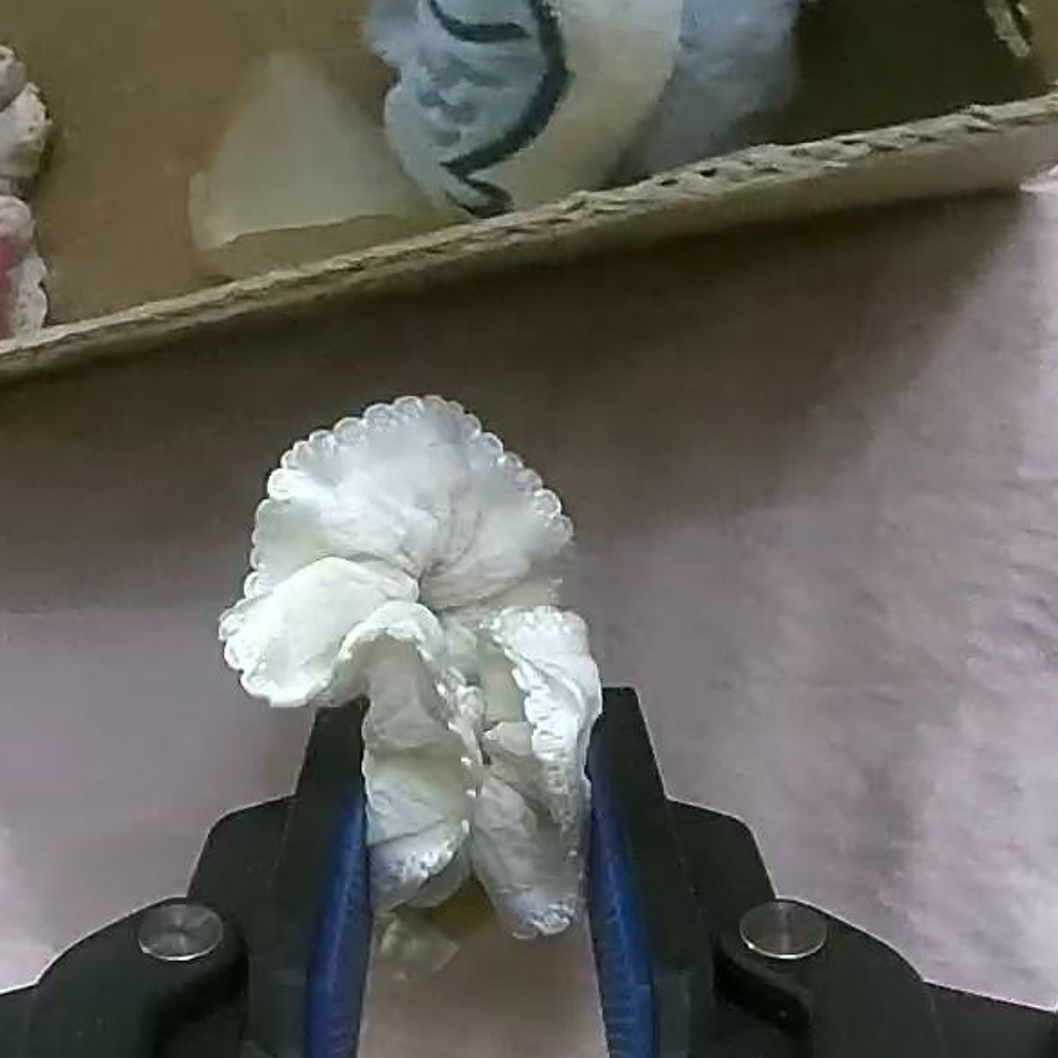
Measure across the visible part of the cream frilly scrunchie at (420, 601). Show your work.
Actual size ≈ 5.2 cm
Edge pixels: (361, 410), (455, 891)
Size in the image = √((455 − 361)² + (891 − 410)²) = 490 px
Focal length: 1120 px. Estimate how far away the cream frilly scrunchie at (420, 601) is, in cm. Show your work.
Depth = focal length × actual size ÷ size in the image = 1120 × 5.2 ÷ 490 = 11.9 cm
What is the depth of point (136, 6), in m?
0.223
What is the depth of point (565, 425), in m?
0.174
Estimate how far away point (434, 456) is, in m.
0.115
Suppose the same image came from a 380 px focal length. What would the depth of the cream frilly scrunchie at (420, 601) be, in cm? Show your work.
Depth = focal length × actual size ÷ size in the image = 380 × 5.2 ÷ 490 = 4.0 cm
